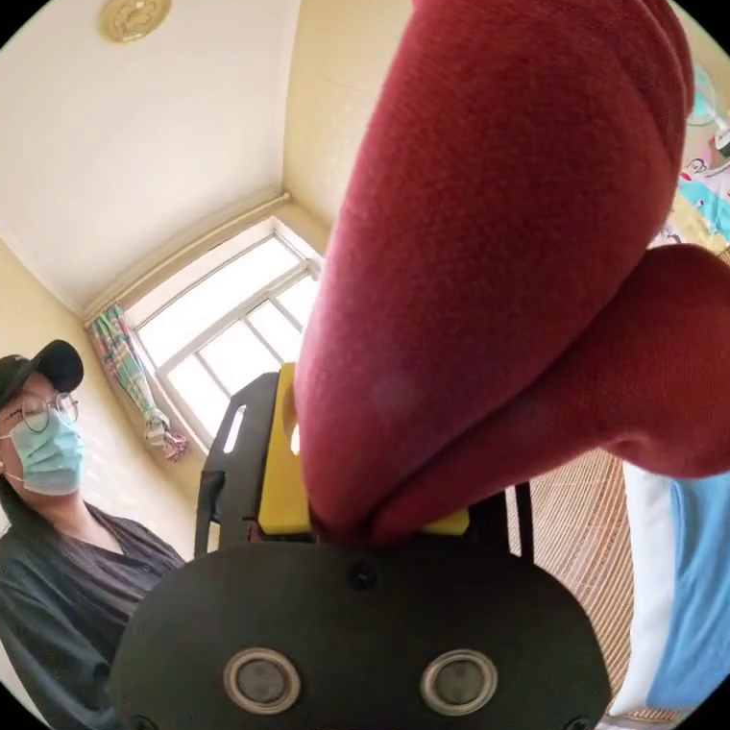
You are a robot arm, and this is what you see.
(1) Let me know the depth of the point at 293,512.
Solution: Around 6.1 centimeters.
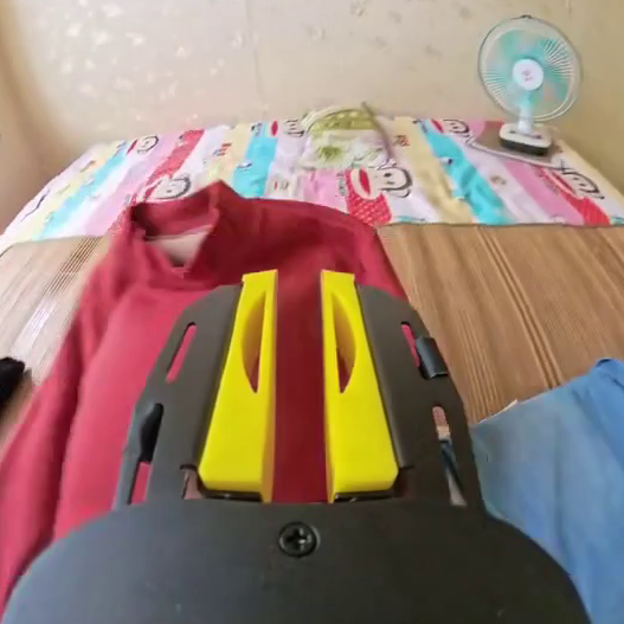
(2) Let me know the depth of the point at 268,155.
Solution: Around 120.9 centimeters.
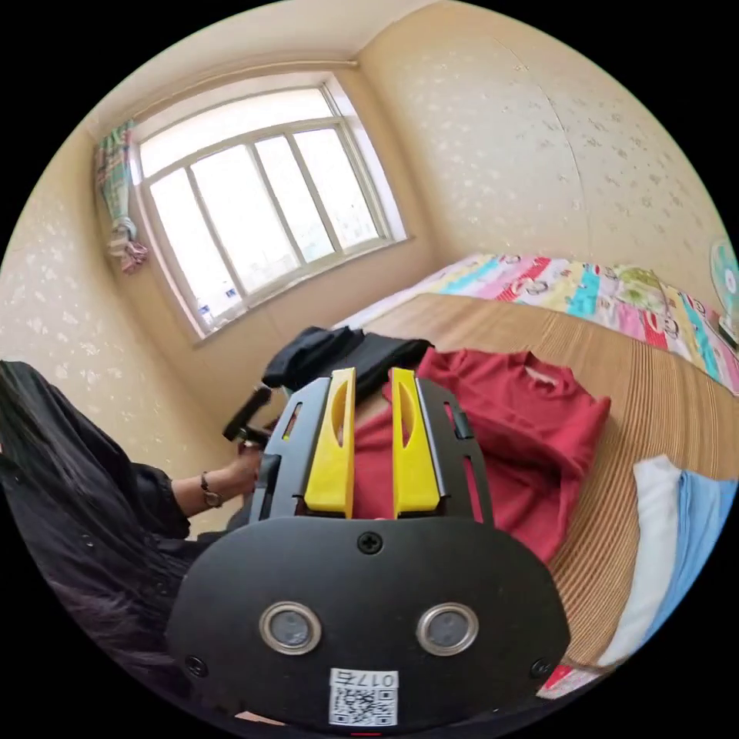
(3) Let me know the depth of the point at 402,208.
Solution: Around 166.0 centimeters.
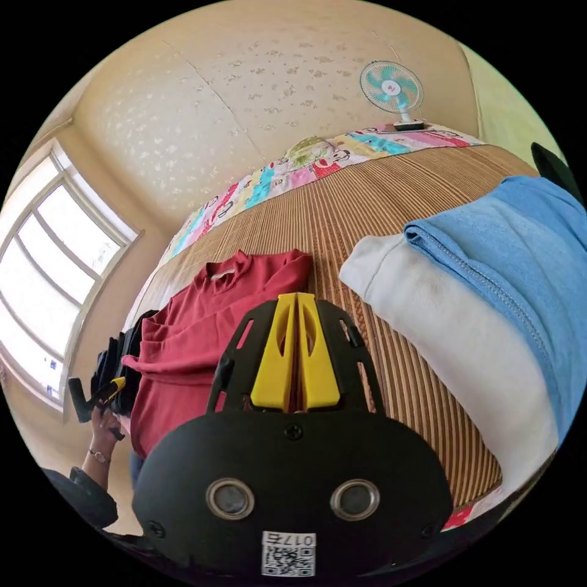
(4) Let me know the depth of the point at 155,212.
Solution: Around 147.3 centimeters.
